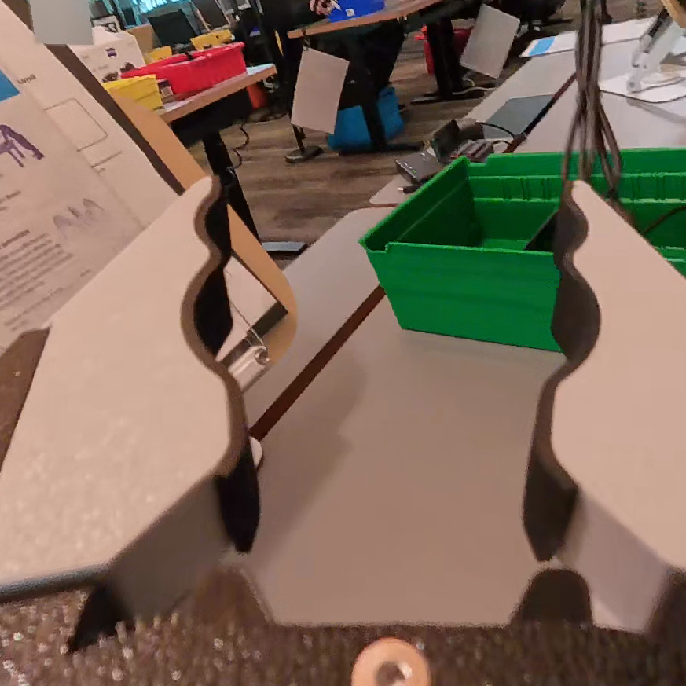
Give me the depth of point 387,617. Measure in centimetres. 38.2 centimetres
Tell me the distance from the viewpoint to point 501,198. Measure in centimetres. 67.9 centimetres
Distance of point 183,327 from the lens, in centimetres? 9.4 centimetres
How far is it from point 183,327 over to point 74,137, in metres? 0.393 metres
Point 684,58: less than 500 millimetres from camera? no
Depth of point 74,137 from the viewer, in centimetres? 42.7 centimetres
